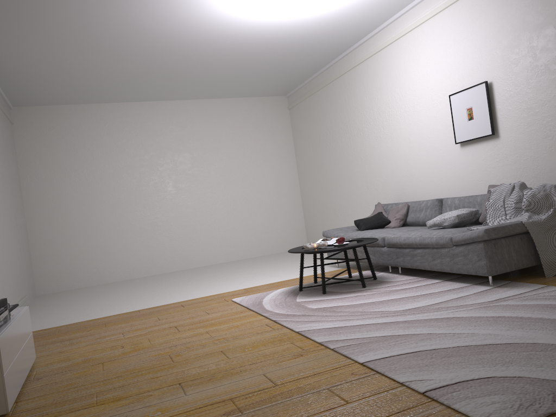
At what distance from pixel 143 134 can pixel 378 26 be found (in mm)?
4714

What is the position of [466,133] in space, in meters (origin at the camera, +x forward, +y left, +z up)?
(5.42, -1.90, 0.85)

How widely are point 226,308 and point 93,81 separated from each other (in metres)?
4.66

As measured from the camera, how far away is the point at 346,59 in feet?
25.3

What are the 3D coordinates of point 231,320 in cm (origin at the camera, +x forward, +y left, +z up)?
(410, 56, -95)

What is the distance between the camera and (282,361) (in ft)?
9.22

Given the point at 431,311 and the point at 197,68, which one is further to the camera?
the point at 197,68

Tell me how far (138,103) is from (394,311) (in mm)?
7029

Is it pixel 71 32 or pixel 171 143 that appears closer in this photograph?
pixel 71 32

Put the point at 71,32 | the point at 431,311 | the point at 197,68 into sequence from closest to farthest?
the point at 431,311
the point at 71,32
the point at 197,68

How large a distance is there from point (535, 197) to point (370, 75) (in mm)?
3587

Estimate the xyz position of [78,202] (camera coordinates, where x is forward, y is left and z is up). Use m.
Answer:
(8.44, 3.84, 0.11)

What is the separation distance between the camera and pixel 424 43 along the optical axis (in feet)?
19.5

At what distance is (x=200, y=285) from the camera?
6.57m

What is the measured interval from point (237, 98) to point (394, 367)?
8.00 metres

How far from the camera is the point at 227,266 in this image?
8616 millimetres

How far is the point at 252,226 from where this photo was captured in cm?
964

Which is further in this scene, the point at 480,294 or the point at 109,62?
the point at 109,62

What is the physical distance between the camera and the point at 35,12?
4897mm

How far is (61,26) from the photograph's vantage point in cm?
529

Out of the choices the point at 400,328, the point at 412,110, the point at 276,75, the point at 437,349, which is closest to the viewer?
the point at 437,349

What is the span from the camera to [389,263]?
5.22 metres

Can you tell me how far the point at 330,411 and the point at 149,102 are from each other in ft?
26.4
